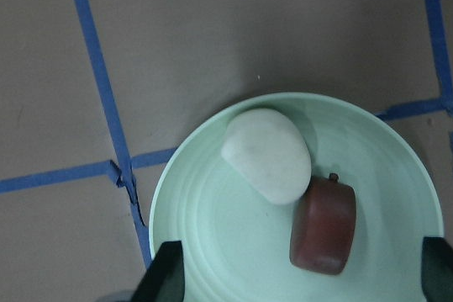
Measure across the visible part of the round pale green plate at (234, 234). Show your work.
Physical span ≈ 18.9 cm
Edges: (153, 201), (438, 201)
Apparent span = 438 − 153 = 285 px
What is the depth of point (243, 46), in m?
0.274
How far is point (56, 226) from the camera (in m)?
0.306
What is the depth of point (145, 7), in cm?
27.2
